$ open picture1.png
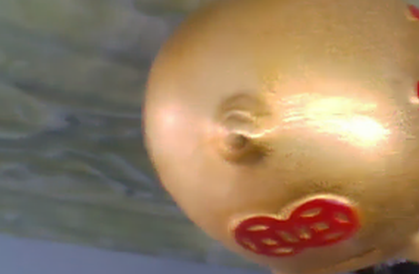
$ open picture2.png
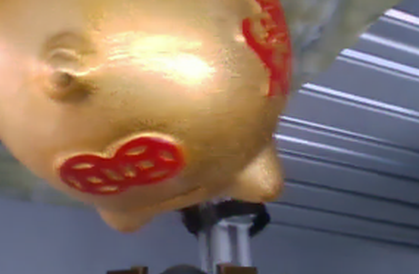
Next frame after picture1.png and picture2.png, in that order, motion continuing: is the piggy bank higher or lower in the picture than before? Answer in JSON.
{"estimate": "higher"}
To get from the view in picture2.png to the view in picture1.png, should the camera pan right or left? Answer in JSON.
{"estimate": "left"}
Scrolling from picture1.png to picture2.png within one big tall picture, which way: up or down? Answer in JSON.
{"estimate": "down"}
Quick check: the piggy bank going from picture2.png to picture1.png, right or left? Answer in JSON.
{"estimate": "right"}
